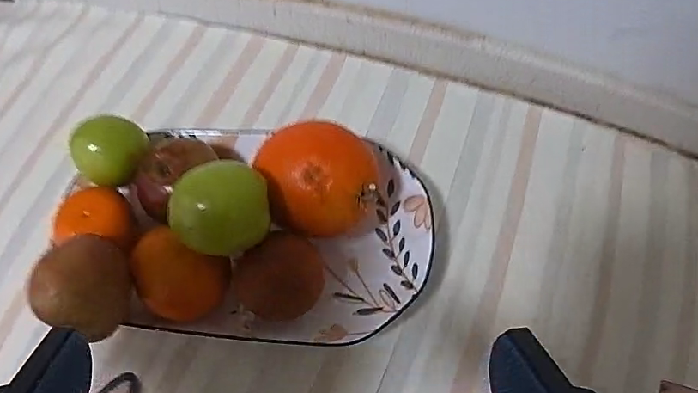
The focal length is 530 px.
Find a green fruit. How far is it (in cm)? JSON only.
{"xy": [217, 205], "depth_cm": 29.7}
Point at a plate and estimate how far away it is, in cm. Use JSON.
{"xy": [375, 267], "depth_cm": 35.3}
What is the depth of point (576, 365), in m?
0.306
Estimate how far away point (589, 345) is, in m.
0.312
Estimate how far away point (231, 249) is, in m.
0.304
